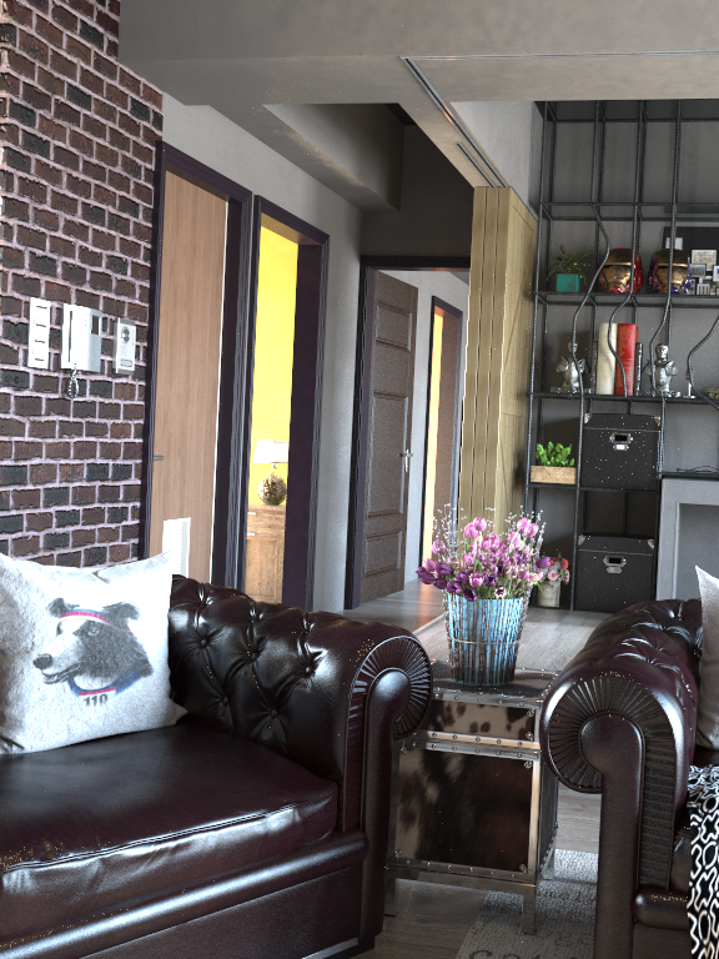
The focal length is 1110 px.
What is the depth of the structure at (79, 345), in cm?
448.0
